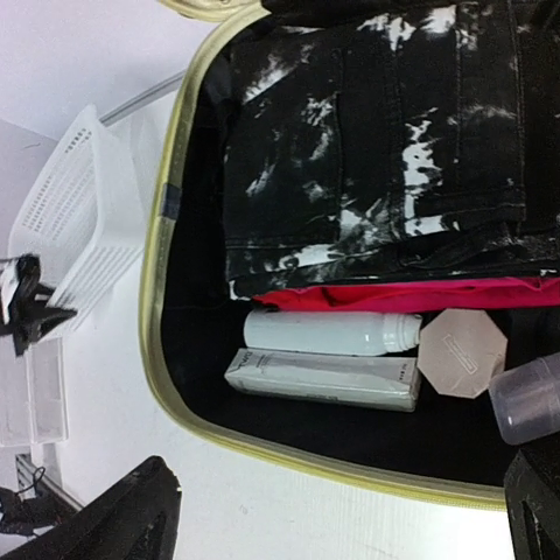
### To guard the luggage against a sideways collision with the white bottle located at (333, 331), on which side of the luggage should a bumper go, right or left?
Right.

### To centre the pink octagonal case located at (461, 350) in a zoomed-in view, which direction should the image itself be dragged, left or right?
Left.

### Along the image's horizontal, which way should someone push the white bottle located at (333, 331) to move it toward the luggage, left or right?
Left.

